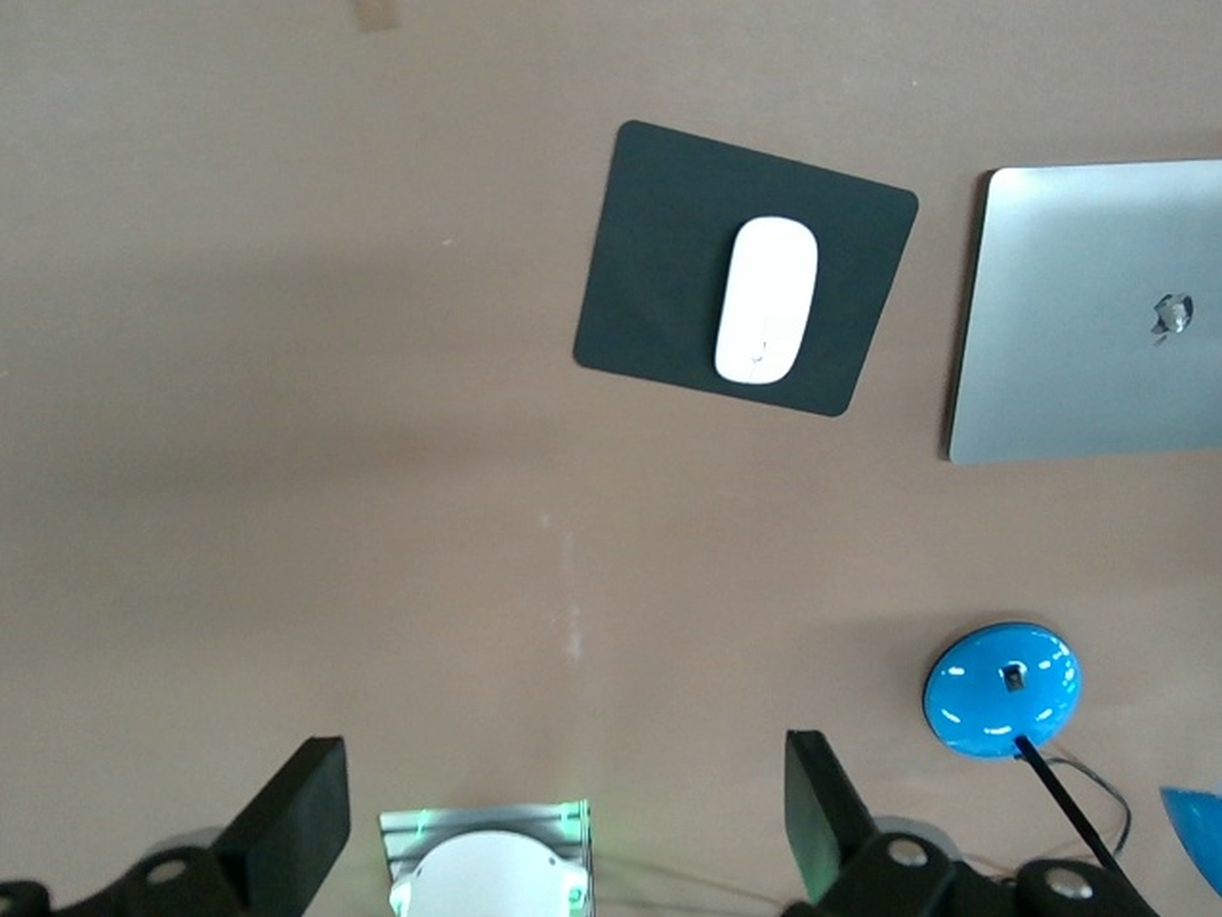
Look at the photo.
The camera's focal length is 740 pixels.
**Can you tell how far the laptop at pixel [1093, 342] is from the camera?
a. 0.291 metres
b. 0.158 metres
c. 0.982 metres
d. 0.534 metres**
d.

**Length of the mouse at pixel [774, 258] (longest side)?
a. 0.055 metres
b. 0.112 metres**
b.

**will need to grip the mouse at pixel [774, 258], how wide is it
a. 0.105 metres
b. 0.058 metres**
b.

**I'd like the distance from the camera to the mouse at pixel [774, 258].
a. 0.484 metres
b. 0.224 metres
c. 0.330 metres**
a.

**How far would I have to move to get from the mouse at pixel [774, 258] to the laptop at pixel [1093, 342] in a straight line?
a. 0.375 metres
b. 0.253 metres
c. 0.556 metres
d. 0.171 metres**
b.

